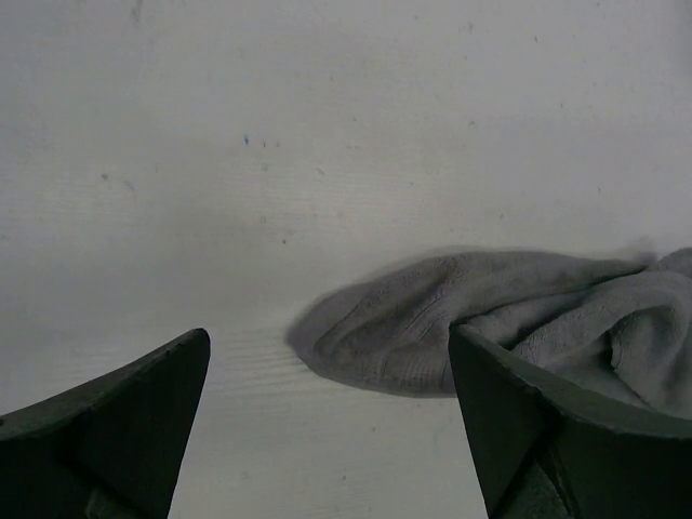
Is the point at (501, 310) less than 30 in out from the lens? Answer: yep
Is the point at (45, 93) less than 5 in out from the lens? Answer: nope
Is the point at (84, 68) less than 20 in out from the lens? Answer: yep
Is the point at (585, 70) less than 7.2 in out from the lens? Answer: nope
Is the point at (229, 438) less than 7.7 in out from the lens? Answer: nope
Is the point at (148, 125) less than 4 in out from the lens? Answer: nope
